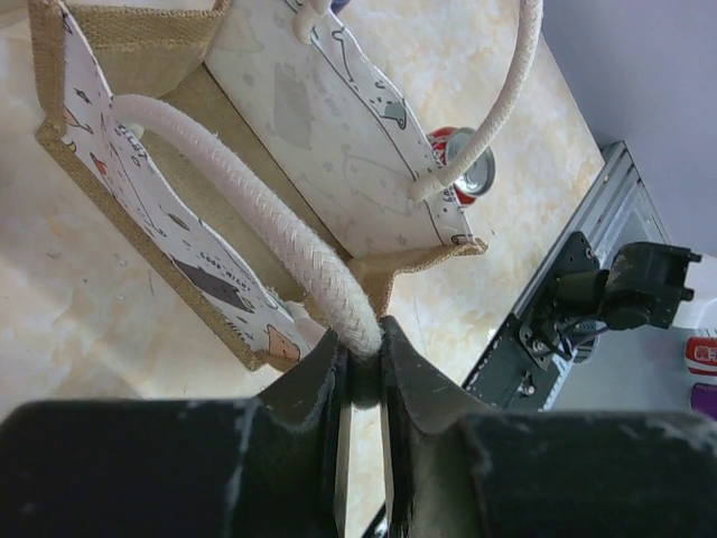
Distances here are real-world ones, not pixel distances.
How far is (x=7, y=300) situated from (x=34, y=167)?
0.086m

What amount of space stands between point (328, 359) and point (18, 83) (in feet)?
1.012

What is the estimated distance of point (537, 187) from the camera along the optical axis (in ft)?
1.874

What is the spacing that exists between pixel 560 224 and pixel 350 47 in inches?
18.05

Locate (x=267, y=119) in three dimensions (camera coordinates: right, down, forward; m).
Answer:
(-0.072, -0.111, 0.322)

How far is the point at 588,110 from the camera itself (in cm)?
69.5

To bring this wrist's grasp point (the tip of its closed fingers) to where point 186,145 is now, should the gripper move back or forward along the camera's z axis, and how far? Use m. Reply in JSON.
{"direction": "back", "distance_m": 0.035}

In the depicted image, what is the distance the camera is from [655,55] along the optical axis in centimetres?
59.3

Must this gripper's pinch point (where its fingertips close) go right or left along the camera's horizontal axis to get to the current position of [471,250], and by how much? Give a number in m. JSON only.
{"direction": "right", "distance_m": 0.067}

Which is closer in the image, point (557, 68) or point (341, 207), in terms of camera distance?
point (341, 207)

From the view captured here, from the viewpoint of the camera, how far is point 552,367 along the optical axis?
1.816 ft

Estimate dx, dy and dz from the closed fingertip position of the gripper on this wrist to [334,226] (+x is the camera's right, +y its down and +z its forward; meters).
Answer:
(-0.026, -0.055, 0.214)

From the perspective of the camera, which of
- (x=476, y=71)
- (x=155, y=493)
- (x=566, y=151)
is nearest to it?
(x=155, y=493)

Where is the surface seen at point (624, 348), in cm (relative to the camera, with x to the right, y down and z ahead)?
(39.1, 11.8, 65.2)

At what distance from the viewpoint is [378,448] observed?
40.7 cm

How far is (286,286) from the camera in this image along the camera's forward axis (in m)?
0.359

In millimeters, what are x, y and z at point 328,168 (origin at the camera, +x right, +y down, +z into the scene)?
(-26, -73, 316)

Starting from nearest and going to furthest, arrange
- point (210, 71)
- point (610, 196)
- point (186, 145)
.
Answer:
point (186, 145), point (210, 71), point (610, 196)

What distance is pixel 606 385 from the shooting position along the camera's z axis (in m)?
0.620

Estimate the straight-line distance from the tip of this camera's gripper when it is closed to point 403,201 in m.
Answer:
0.154

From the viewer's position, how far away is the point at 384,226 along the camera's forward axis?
31.9 centimetres

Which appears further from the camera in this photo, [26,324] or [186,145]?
[26,324]

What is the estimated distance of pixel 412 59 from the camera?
46.6 centimetres

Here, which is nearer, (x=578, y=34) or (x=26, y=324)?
(x=26, y=324)

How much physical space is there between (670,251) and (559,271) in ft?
0.448

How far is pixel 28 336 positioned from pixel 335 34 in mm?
260

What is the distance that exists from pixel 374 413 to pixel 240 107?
28.8 centimetres
